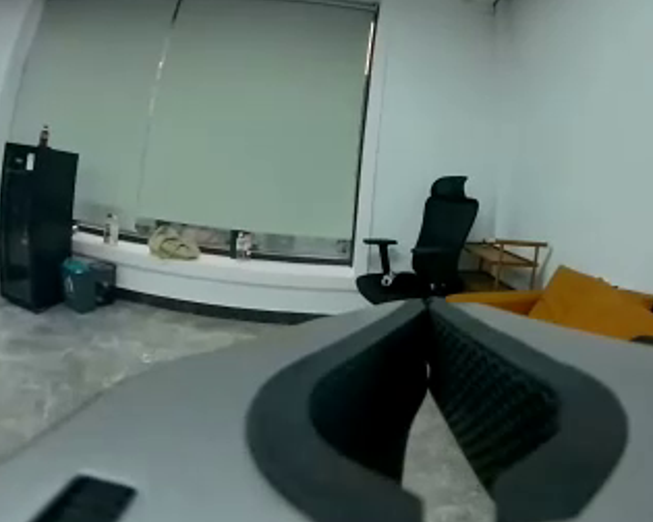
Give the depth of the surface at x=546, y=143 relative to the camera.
Its depth is about 1.42 m.

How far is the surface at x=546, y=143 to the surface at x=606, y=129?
It comes to 0.48 m.

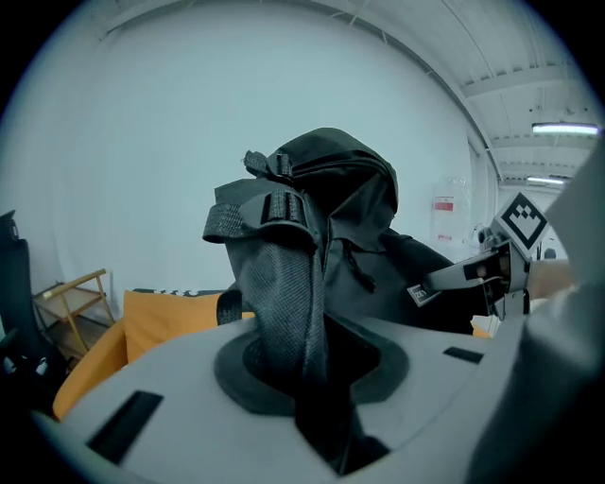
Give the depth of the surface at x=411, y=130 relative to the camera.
Its depth is about 0.73 m.

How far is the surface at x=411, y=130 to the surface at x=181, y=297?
It comes to 1.65 m.

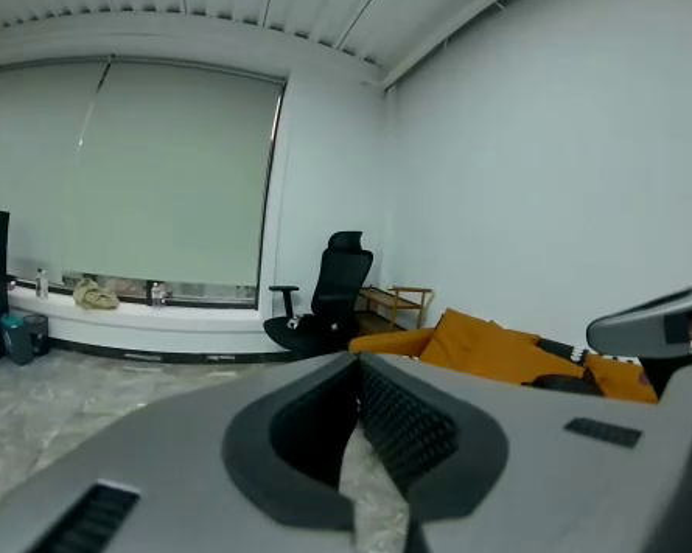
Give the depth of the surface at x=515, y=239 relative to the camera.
Its depth is about 1.04 m.

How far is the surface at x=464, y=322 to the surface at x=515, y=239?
It comes to 0.51 m.

